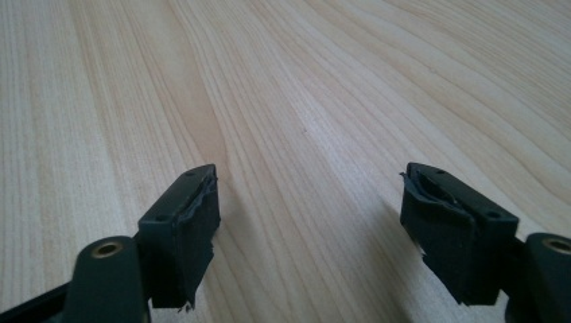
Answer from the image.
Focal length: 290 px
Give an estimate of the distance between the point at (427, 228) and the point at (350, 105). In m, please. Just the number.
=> 0.070
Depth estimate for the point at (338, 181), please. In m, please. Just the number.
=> 0.113
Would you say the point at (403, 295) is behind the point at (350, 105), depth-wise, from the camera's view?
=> nope
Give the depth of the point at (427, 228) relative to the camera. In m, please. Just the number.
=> 0.078
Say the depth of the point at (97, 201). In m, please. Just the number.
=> 0.109
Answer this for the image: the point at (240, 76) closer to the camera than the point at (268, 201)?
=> nope
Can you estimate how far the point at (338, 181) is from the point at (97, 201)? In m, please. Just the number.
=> 0.091
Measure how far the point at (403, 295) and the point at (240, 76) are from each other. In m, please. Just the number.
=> 0.114
